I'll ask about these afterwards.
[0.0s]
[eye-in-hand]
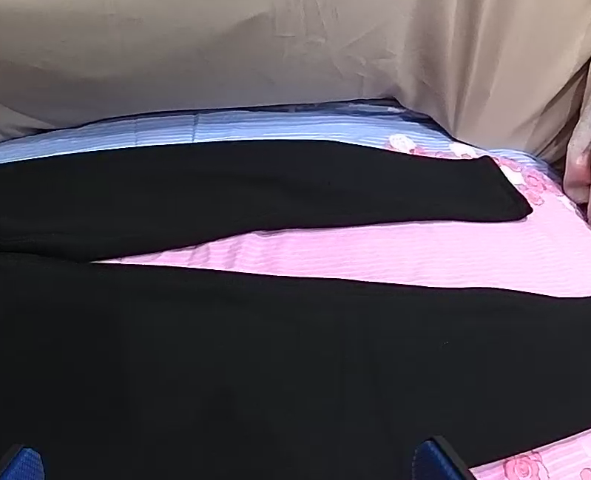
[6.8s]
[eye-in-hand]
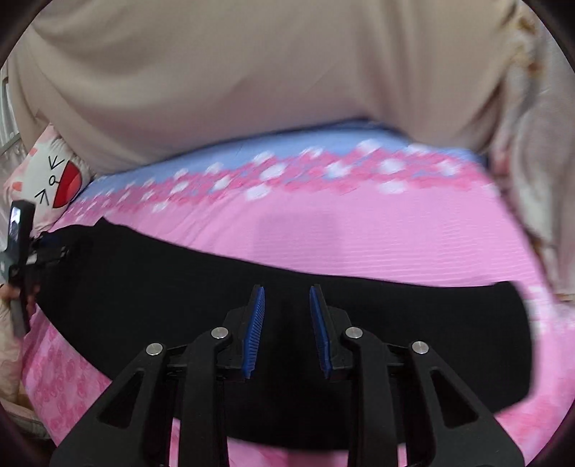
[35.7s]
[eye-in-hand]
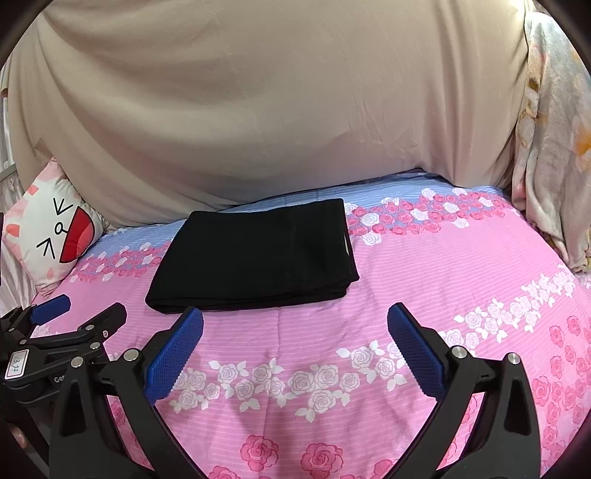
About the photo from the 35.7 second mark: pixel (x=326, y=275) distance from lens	24.4 cm.
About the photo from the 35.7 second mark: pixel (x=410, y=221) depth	36.5 cm.
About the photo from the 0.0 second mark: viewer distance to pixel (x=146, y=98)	46.7 cm.
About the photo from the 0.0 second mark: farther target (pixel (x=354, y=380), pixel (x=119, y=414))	Pixel (x=354, y=380).
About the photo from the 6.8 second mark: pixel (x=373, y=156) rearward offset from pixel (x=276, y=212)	3.8 cm.
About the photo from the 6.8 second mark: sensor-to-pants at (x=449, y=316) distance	11.6 cm.
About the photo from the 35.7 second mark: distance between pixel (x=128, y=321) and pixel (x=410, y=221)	50.5 cm.
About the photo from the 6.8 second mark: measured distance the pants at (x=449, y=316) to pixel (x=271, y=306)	13.2 cm.
